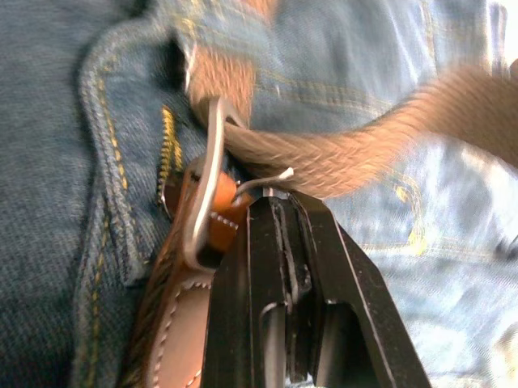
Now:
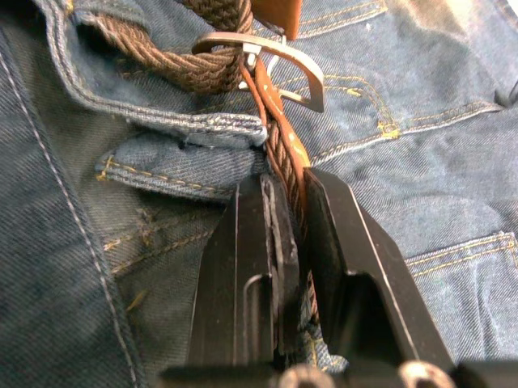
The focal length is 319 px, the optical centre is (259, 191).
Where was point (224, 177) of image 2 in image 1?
hidden
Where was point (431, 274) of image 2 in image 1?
out of view
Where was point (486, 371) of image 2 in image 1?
on the gripper
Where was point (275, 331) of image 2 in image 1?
on the gripper
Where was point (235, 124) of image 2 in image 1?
hidden
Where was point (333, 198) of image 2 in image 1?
on the gripper
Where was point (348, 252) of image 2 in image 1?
on the gripper
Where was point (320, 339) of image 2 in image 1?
out of view
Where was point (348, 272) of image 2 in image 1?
on the gripper
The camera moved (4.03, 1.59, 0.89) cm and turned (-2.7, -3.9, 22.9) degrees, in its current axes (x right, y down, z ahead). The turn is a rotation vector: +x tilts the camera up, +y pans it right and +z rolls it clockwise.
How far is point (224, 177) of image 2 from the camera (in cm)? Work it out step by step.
In image 1: hidden, so can't triangulate
Estimated depth ~ 10.0 cm
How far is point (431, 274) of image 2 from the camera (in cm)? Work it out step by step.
In image 1: out of view, so can't triangulate
Estimated depth ~ 14.3 cm
